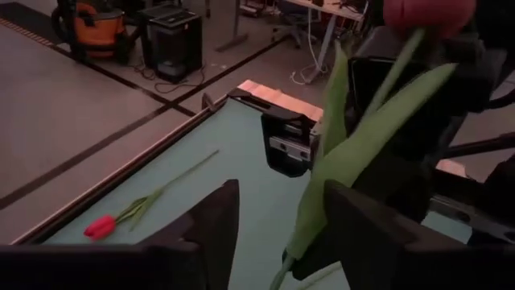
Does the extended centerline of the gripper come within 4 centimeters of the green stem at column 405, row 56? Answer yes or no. No.
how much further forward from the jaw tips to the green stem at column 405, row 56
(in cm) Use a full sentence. The along-axis distance from the fingertips to the green stem at column 405, row 56 works out to 3.8 centimeters.
